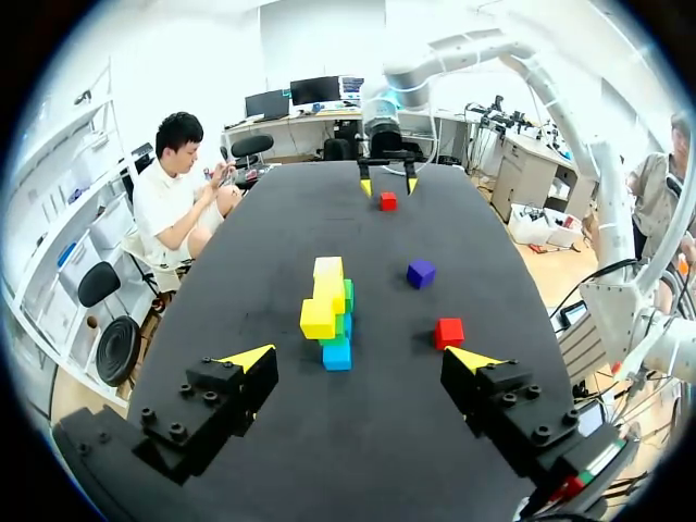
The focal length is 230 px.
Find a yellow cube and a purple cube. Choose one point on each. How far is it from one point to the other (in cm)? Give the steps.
Yellow cube: at (318, 320), depth ≈ 21.1 cm
Purple cube: at (421, 271), depth ≈ 33.2 cm
Difference in the image plane ≈ 13.9 cm
Depth difference = 33.2 − 21.1 = 12.1 cm
Straight-line distance = √(difference in the image plane² + depth difference²) = √(13.9² + 12.1²) = 18.4 cm
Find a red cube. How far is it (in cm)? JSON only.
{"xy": [450, 328], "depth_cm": 26.3}
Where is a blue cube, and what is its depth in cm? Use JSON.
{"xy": [337, 350], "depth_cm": 24.7}
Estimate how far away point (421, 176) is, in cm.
64.1
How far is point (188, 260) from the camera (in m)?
0.866
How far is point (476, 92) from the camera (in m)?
1.989
